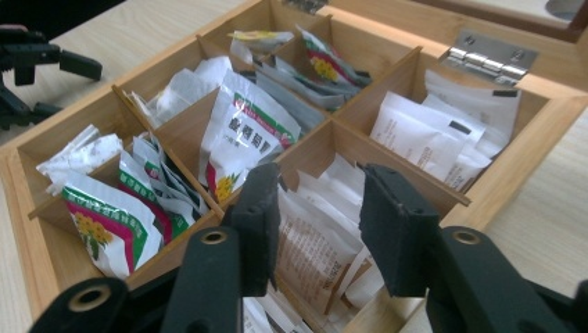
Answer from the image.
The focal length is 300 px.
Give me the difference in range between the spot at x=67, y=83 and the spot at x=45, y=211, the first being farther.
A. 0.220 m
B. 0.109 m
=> A.
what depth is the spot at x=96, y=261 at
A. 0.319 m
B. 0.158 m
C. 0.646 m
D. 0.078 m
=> B.
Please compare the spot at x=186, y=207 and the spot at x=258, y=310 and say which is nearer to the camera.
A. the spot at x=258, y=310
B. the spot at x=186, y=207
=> A.
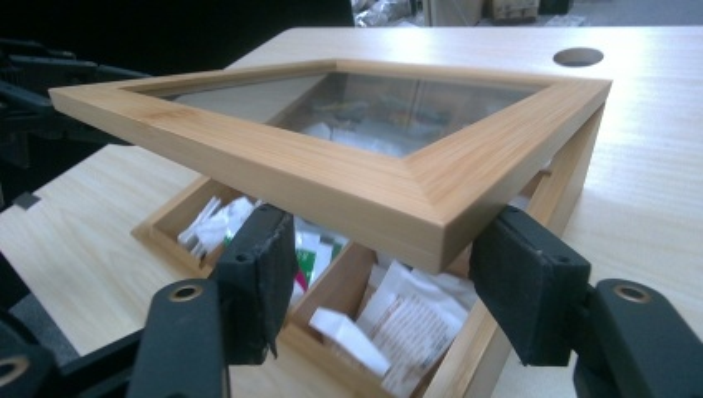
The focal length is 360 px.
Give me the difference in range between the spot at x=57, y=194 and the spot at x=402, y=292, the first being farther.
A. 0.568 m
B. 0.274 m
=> B.
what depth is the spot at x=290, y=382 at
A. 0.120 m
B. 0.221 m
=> B.
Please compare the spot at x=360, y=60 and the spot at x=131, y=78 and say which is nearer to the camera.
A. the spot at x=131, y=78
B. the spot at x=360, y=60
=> A.
